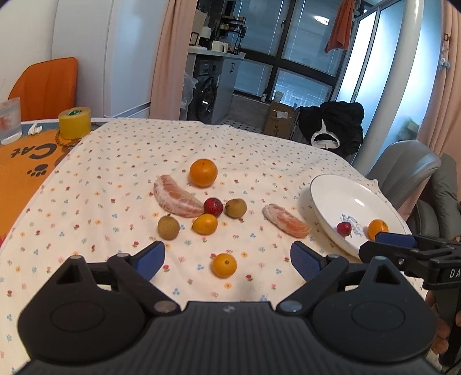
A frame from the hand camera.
Seen from the reverse side of a transparent slide of this photo, which side of the yellow tape roll located at (75, 122) is the small kumquat-like orange located at (205, 224) on: right or left?
=> left
Moving leftward in the image from the grey chair located at (403, 170), is the gripper heading toward or away from the red berry located at (213, 206)?
=> toward
The gripper is over the yellow tape roll located at (75, 122) and must go to the grey chair located at (403, 170). Which way across the image should it move, left or right?
=> right
If a robot cleared objects in order of distance from the camera, nearest first, would the grey chair located at (403, 170) be cleared before the red berry located at (213, 206)?
=> no
